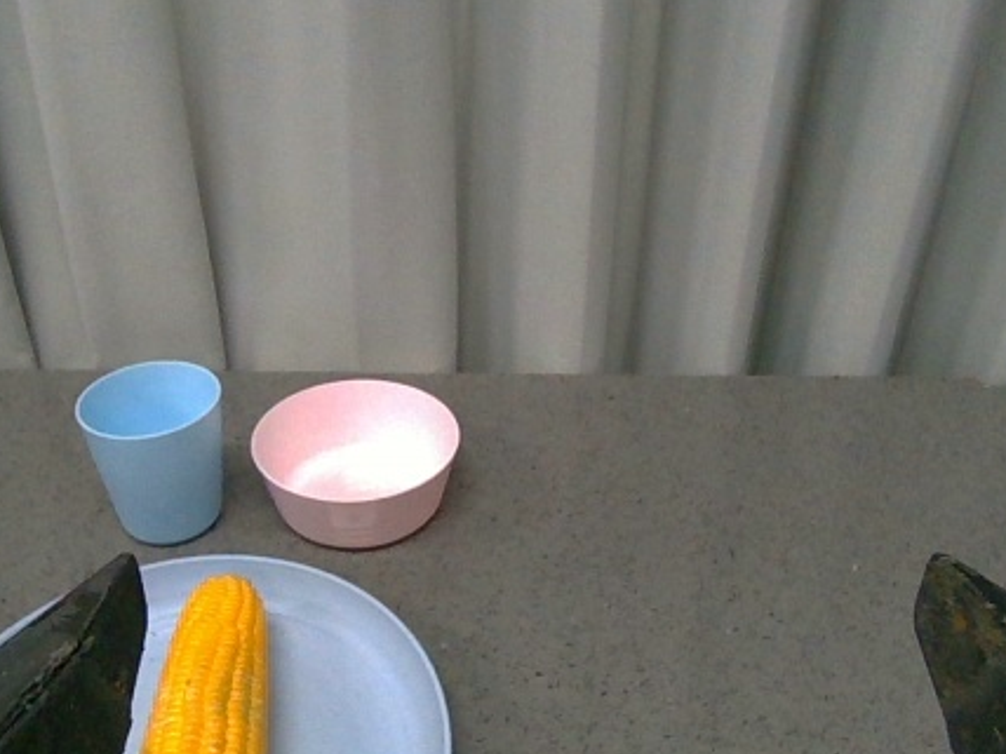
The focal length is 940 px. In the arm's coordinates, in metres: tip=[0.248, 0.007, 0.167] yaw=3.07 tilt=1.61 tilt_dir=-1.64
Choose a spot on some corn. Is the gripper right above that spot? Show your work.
Corn: at (193, 745)
Where the gripper would land: below the image
Error right in the image ≈ -0.105 m
Error up in the image ≈ 0.166 m
Image right, in the arm's axes = (cos(yaw), sin(yaw)) = (cos(3.07), sin(3.07)) = (-0.997, 0.072)
Image up, in the arm's axes = (-sin(yaw), cos(yaw)) = (-0.072, -0.997)
Move = error right × image right + error up × image up = -0.105 × (-0.997, 0.072) + 0.166 × (-0.072, -0.997) = (0.093, -0.173) m
Goal = tip + move = (0.248, 0.007) + (0.093, -0.173) = (0.341, -0.166) m
Distance to move = √(0.093² + (-0.173)²) = 0.196 m
Lined up (within 0.02 m)? 0.196 ≥ 0.02, so no
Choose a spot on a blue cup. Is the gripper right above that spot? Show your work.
Blue cup: at (149, 447)
Where the gripper would land: below the image
Error right in the image ≈ -0.162 m
Error up in the image ≈ 0.329 m
Image right, in the arm's axes = (cos(yaw), sin(yaw)) = (cos(3.07), sin(3.07)) = (-0.997, 0.072)
Image up, in the arm's axes = (-sin(yaw), cos(yaw)) = (-0.072, -0.997)
Move = error right × image right + error up × image up = -0.162 × (-0.997, 0.072) + 0.329 × (-0.072, -0.997) = (0.138, -0.340) m
Goal = tip + move = (0.248, 0.007) + (0.138, -0.340) = (0.386, -0.333) m
Distance to move = √(0.138² + (-0.340)²) = 0.367 m
Lined up (within 0.02 m)? 0.367 ≥ 0.02, so no
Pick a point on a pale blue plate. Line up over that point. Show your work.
Pale blue plate: at (363, 736)
Where the gripper would land: below the image
Error right in the image ≈ -0.048 m
Error up in the image ≈ 0.206 m
Image right, in the arm's axes = (cos(yaw), sin(yaw)) = (cos(3.07), sin(3.07)) = (-0.997, 0.072)
Image up, in the arm's axes = (-sin(yaw), cos(yaw)) = (-0.072, -0.997)
Move = error right × image right + error up × image up = -0.048 × (-0.997, 0.072) + 0.206 × (-0.072, -0.997) = (0.033, -0.209) m
Goal = tip + move = (0.248, 0.007) + (0.033, -0.209) = (0.281, -0.202) m
Distance to move = √(0.033² + (-0.209)²) = 0.212 m
Lined up to begin with (within 0.02 m)? 0.212 ≥ 0.02, so no
